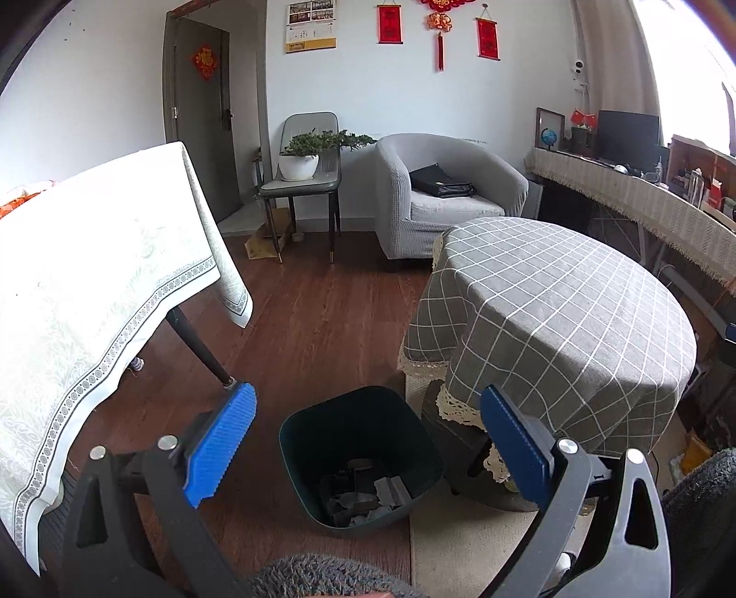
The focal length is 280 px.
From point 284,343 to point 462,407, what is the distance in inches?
31.46

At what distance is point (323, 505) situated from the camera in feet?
1.670

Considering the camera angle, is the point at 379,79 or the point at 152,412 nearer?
the point at 152,412

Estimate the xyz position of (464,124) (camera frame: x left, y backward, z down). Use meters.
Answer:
(-0.617, -1.434, -1.132)

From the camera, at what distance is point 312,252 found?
5.325 feet

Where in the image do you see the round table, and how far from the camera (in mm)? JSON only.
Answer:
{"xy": [575, 313], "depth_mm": 266}

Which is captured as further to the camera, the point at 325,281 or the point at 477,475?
the point at 325,281

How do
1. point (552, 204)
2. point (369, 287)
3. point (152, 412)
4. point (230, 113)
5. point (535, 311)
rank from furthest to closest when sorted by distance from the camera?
1. point (230, 113)
2. point (552, 204)
3. point (369, 287)
4. point (152, 412)
5. point (535, 311)

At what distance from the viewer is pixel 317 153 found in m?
1.240

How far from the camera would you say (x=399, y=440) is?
0.521 m

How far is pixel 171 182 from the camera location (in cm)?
36.9

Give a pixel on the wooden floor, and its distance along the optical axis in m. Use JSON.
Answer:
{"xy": [313, 331], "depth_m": 1.048}

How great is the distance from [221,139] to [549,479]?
2959mm

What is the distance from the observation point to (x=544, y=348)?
0.229 meters

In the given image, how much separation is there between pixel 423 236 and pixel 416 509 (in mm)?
1059

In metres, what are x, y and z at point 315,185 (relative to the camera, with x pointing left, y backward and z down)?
(0.246, -1.286, -0.587)

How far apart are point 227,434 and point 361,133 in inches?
71.03

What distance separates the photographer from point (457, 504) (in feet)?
1.697

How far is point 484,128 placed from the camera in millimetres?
1430

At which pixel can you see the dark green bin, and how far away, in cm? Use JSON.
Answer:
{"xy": [359, 460], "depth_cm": 60.7}
